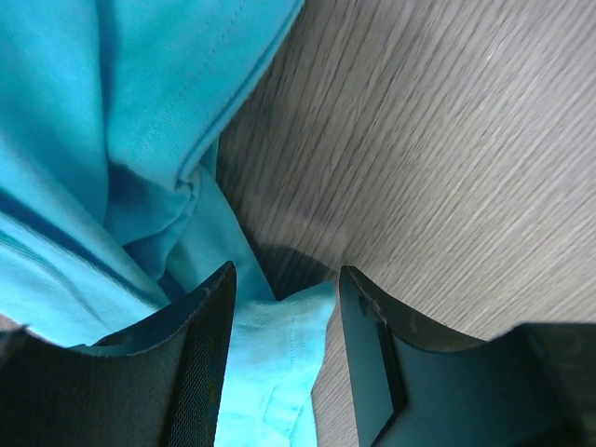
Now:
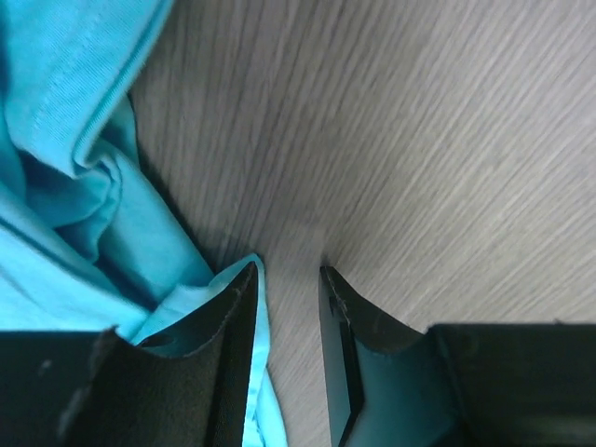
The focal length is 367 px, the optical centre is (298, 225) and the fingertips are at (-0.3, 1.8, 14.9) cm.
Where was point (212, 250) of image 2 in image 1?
[273, 265]
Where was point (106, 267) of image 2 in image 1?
[168, 284]
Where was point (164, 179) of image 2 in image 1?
[237, 196]
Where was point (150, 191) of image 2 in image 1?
[224, 207]
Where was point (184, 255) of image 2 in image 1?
[245, 271]
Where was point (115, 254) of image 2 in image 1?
[180, 270]
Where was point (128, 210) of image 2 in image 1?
[198, 226]
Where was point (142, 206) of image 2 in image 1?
[213, 221]
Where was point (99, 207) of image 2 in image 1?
[172, 222]
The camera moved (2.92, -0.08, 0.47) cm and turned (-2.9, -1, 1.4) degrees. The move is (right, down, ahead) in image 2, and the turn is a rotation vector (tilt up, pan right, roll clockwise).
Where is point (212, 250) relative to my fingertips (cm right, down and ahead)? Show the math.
Same point in image 1: (273, 265)
Lens distortion: small
Without the rotation = (273, 265) rotated by (2.9, 1, -1.4) degrees = (280, 247)
Disparity in x = 280 - 212 = 68 px
Pixels from centre = 280 - 298 = -18 px
Depth = (focal length * move right - pixels from centre * move ahead) / disparity = (367 * 2.92 - (-18) * 0.47) / 68 = (1071.64 - (-8.46)) / 68 = 1080.1 / 68 = 15.9 cm
Right of the camera = (x - centre x) * depth / focal length = (212 - 298) * 15.9 / 367 = -3.7 cm
Down from the camera = (y - centre y) * depth / focal length = (250 - 225) * 15.9 / 367 = 1.1 cm
Offset = (right, down, depth) - fingertips = (-3.7, 1.1, 15.9) - (-0.3, 1.8, 14.9) = (-3.4, -0.7, 1.0) cm
Between the fingers? maybe
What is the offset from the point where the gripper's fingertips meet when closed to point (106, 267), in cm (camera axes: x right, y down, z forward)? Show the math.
Same point in image 1: (168, 284)
Lens distortion: small
Without the rotation = (168, 284) rotated by (2.9, 1, -1.4) degrees = (177, 268)
Disparity in x = 177 - 106 = 71 px
Pixels from centre = 177 - 298 = -121 px
Depth = (focal length * move right - pixels from centre * move ahead) / disparity = (367 * 2.92 - (-121) * 0.47) / 71 = (1071.64 - (-56.87)) / 71 = 1128.51 / 71 = 15.9 cm
Right of the camera = (x - centre x) * depth / focal length = (106 - 298) * 15.9 / 367 = -8.3 cm
Down from the camera = (y - centre y) * depth / focal length = (267 - 225) * 15.9 / 367 = 1.8 cm
Offset = (right, down, depth) - fingertips = (-8.3, 1.8, 15.9) - (-0.3, 1.8, 14.9) = (-8.0, 0.0, 1.0) cm
Between the fingers? no
